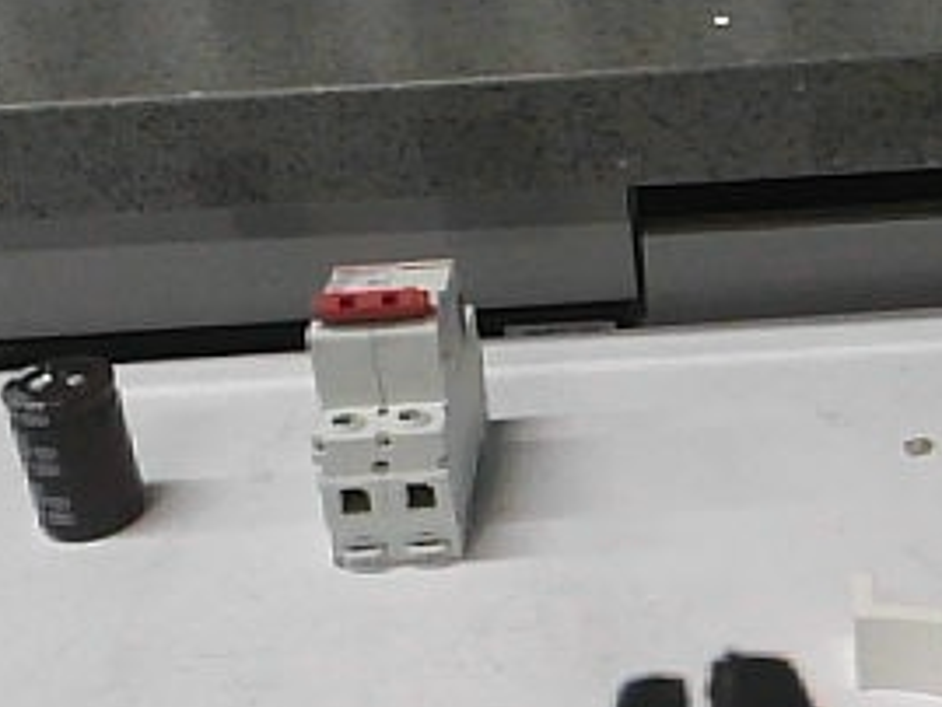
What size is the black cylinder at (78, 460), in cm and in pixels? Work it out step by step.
True size ≈ 5.2 cm
Edge pixels: (50, 360), (100, 535)
Apparent size = √((100 - 50)² + (535 - 360)²) = 182 px
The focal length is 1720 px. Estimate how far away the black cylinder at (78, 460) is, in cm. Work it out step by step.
Distance from the camera = focal length · true size / apparent size = 1720 · 5.2 / 182 = 49.1 cm
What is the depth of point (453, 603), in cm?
45.5
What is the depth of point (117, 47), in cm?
59.5
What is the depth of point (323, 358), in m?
0.46
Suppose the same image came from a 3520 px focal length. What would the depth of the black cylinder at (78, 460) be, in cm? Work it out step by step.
Distance from the camera = focal length · true size / apparent size = 3520 · 5.2 / 182 = 100.6 cm
